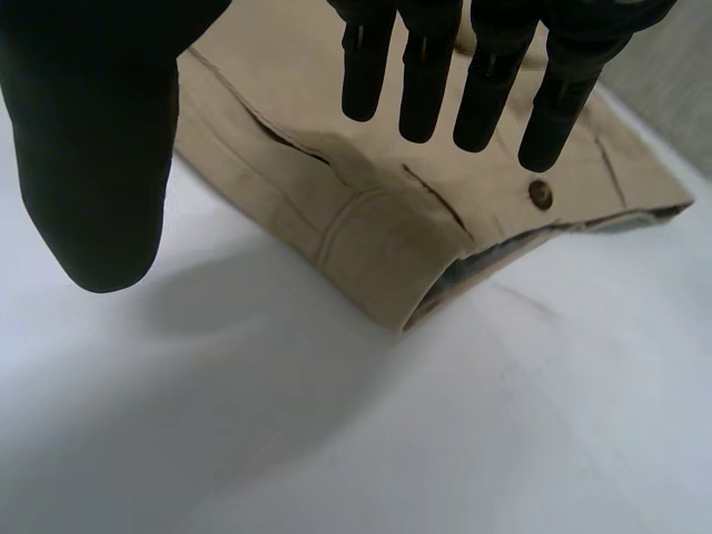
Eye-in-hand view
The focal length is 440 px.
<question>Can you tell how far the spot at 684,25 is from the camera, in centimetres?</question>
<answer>It's 53.3 centimetres away.</answer>
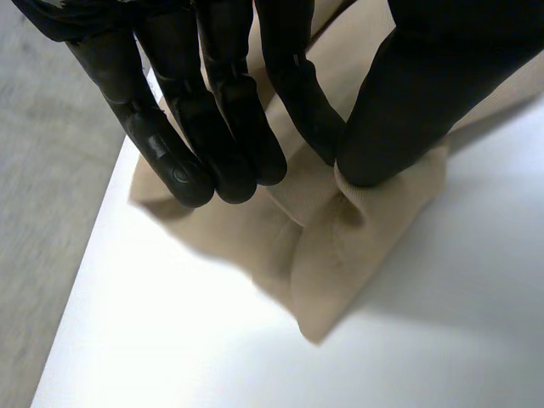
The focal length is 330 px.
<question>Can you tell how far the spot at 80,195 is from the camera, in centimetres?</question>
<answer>It's 46.8 centimetres away.</answer>
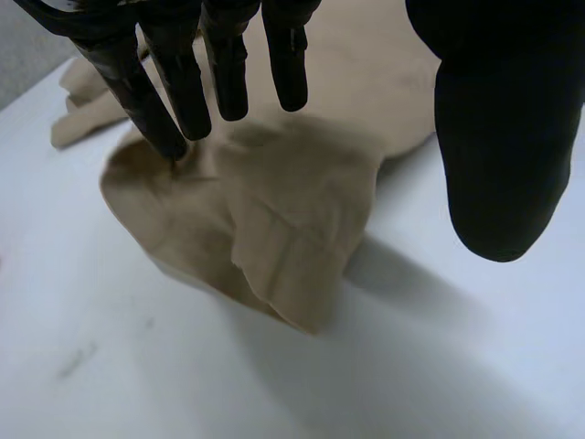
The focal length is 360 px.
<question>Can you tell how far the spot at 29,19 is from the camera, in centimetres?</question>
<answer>It's 55.2 centimetres away.</answer>
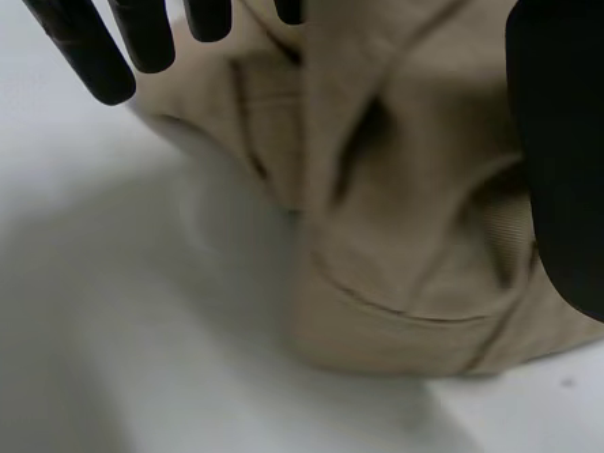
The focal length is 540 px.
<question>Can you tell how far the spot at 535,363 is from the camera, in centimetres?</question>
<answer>It's 29.7 centimetres away.</answer>
